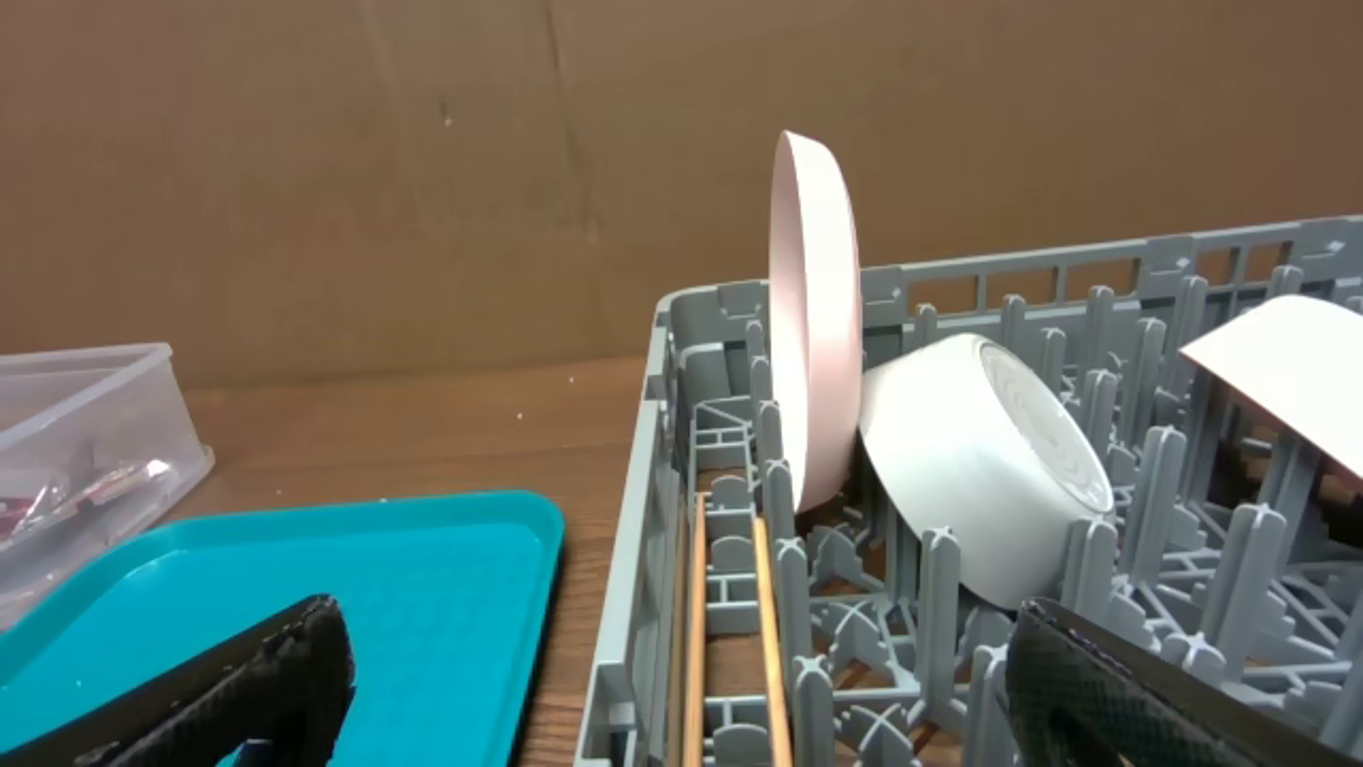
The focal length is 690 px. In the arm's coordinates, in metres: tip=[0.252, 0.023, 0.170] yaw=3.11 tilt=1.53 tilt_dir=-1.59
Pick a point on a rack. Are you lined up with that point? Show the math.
Rack: pixel (637, 531)
Spot straight below the gripper: below the picture
Offset right in the picture ~ -0.025 m
Offset up in the picture ~ 0.130 m
Picture right, in the arm's axes = (cos(yaw), sin(yaw)) = (cos(3.11), sin(3.11)) = (-1.000, 0.032)
Picture up, in the arm's axes = (-sin(yaw), cos(yaw)) = (-0.032, -1.000)
Move = offset right * picture right + offset up * picture up = -0.025 * (-1.000, 0.032) + 0.130 * (-0.032, -1.000) = (0.021, -0.131) m
Target = tip + move = (0.252, 0.023) + (0.021, -0.131) = (0.273, -0.108) m
Distance to move = sqrt(0.021**2 + (-0.131)**2) = 0.133 m
Lined up (within 0.02 m)? 0.133 >= 0.02, so no
